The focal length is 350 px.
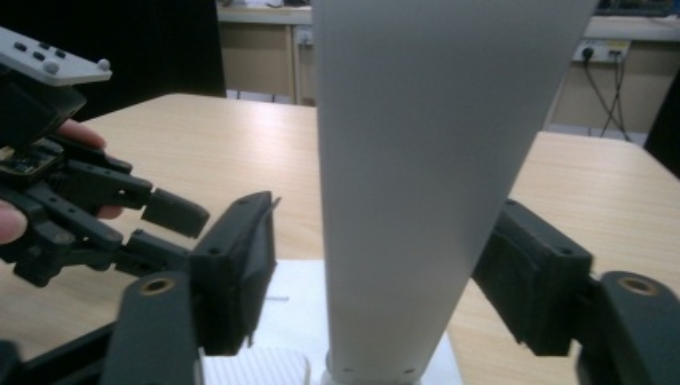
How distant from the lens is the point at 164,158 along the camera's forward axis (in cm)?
42.8

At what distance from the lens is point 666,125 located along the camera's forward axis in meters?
1.15

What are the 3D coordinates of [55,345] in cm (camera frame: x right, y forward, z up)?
(-16.5, 20.2, -8.9)

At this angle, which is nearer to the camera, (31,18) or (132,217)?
(132,217)

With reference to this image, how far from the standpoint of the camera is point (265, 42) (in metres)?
1.72

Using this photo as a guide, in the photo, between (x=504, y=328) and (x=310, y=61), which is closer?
(x=504, y=328)

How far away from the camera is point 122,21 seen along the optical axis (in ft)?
4.11

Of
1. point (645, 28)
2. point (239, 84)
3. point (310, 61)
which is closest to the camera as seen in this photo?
point (645, 28)

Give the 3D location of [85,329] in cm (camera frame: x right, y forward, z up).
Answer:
(-15.5, 21.1, -8.4)

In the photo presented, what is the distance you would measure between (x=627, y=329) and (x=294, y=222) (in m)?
0.27

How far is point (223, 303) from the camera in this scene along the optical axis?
0.222ft

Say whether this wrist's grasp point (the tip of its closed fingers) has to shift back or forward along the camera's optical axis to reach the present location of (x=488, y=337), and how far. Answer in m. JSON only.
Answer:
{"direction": "forward", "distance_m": 0.096}

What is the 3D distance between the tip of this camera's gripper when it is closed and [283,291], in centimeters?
13.1

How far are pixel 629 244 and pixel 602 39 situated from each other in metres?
1.43

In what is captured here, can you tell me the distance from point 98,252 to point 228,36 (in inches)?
72.55

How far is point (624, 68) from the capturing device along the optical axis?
1.34 metres

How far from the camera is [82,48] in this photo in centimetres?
113.5

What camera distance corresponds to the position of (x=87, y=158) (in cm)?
22.0

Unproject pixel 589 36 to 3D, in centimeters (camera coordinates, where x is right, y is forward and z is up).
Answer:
(95.3, 131.9, 59.7)

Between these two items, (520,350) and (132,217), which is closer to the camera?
(520,350)

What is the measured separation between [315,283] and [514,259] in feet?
0.55

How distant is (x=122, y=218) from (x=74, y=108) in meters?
0.16

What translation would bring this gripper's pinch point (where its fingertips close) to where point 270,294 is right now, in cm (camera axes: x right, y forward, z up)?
(-5.2, 10.7, -5.7)

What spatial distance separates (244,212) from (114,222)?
0.28m

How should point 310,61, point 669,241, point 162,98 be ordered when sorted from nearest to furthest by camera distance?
point 669,241 < point 162,98 < point 310,61

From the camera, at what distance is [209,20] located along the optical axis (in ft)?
4.66

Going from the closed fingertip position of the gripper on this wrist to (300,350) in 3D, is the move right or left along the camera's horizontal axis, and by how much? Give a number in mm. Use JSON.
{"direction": "left", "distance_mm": 29}
